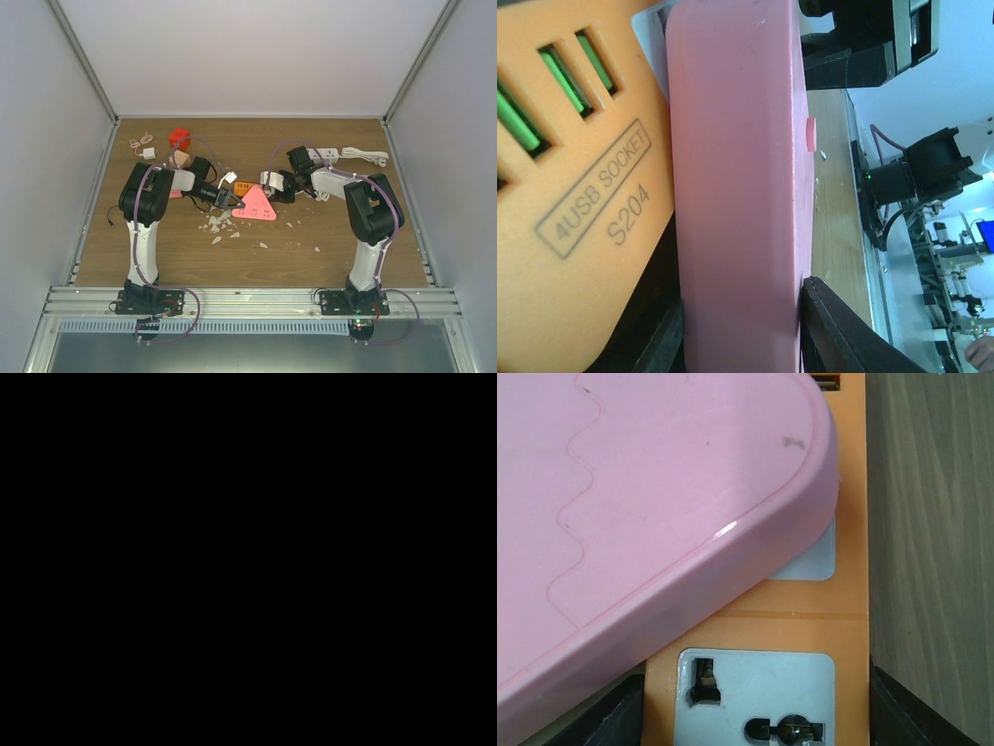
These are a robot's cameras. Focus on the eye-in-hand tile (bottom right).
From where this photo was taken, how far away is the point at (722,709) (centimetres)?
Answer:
7.9
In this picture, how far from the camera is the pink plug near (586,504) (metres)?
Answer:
0.061
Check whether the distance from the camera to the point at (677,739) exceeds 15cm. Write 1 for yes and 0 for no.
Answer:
0
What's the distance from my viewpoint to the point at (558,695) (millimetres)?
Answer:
65
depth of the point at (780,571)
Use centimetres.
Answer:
8.1
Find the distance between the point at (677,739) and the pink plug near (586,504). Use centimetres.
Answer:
5.1
